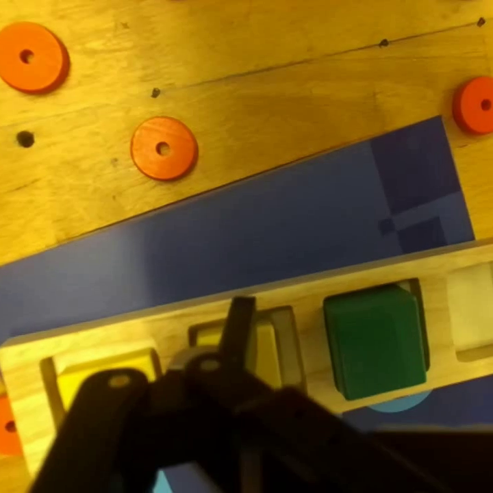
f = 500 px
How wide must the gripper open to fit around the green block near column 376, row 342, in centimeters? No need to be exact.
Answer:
4cm
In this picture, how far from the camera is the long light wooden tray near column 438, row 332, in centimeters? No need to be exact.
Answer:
20cm
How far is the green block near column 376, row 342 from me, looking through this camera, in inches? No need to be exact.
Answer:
7in
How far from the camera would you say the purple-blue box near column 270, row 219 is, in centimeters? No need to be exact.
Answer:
19cm
